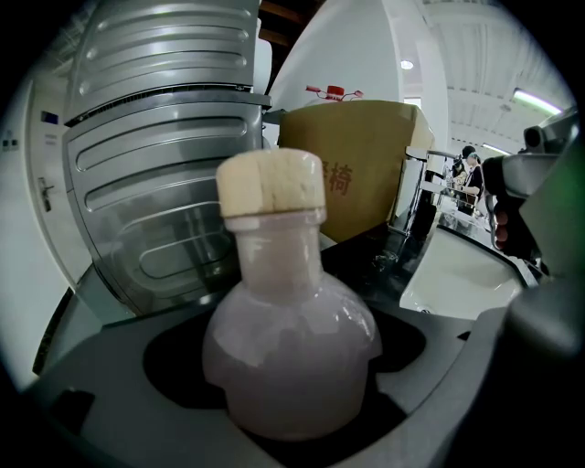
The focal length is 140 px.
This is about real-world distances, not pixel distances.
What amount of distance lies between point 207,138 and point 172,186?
13.0 cm

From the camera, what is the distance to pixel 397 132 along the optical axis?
22.4 centimetres

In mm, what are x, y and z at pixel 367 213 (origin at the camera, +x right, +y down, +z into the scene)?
(207, -59, 350)

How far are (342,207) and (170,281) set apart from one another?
548mm

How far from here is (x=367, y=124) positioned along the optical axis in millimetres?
264

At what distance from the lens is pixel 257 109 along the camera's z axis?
26.0 centimetres

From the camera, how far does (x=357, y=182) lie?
1.130 feet

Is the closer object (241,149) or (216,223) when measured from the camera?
(241,149)

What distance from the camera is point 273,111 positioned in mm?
840

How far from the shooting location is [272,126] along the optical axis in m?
0.82

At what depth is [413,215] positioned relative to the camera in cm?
22.5

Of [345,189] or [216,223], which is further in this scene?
[345,189]

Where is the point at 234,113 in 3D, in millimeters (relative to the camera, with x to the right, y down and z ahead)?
(-131, -275, 239)

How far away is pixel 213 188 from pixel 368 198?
0.39m

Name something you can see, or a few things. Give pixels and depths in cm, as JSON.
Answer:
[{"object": "cardboard box", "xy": [361, 178], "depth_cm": 33.3}]

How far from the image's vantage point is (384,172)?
0.922 ft

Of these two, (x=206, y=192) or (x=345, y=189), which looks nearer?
(x=206, y=192)

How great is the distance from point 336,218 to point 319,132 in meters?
0.29
